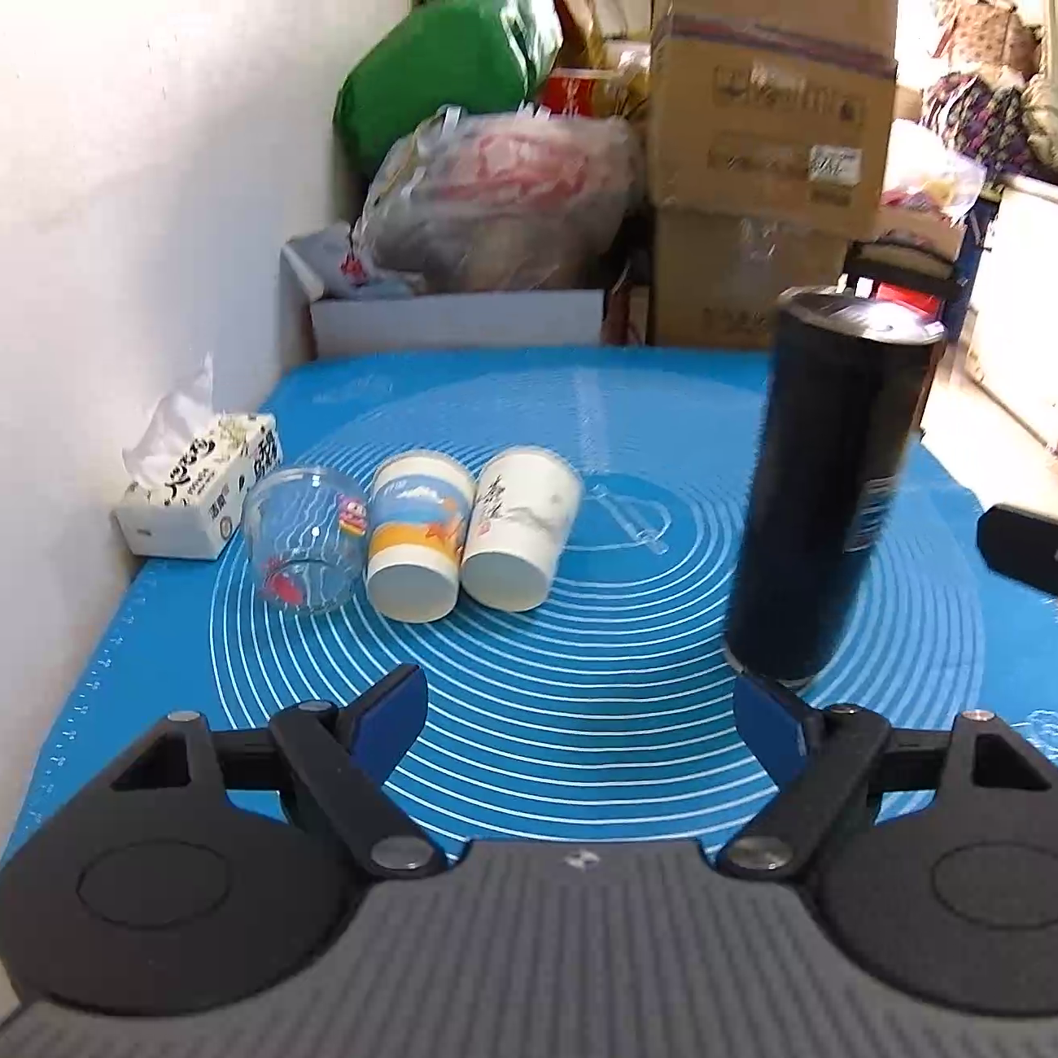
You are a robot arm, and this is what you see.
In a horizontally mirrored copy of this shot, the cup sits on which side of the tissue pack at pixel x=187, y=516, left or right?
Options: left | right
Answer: left
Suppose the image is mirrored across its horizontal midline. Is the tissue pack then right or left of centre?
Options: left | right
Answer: left
